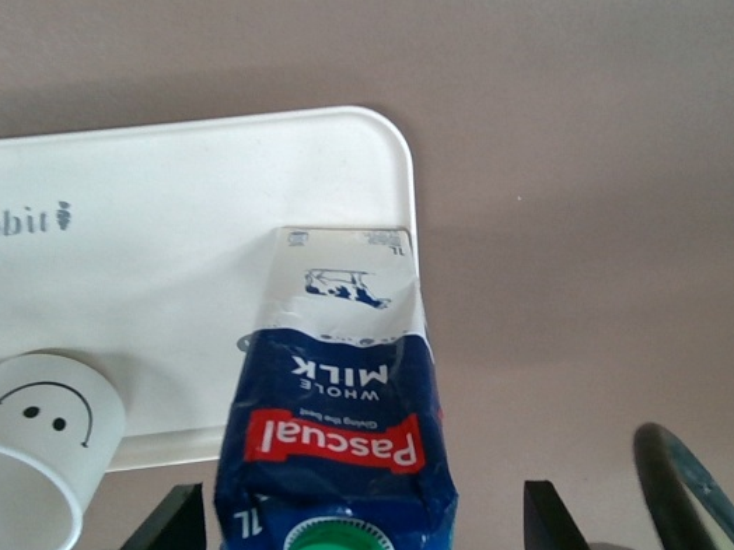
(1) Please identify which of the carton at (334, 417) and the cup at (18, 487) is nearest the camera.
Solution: the carton
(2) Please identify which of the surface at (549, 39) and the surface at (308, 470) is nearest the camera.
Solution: the surface at (308, 470)
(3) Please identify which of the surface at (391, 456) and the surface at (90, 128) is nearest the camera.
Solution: the surface at (391, 456)
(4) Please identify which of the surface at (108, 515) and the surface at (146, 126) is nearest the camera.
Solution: the surface at (146, 126)
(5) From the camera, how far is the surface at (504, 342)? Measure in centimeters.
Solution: 36.3 cm
